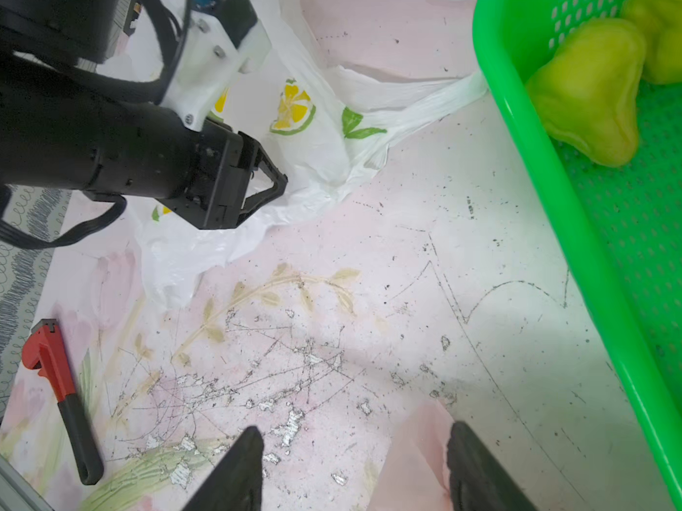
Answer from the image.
what's the side-to-side gap from the fingers to the green basket near (597, 254)
I need it in cm. Round it. Tell me briefly. Close to 12 cm to the right.
Is the pears near (590, 91) positioned less than 14 cm from the arm's fingertips? Return a boolean. False
Estimate the distance from the camera to the green basket near (597, 254). I need it in cm. Round it. Tell me briefly. Roughly 16 cm from the viewpoint.
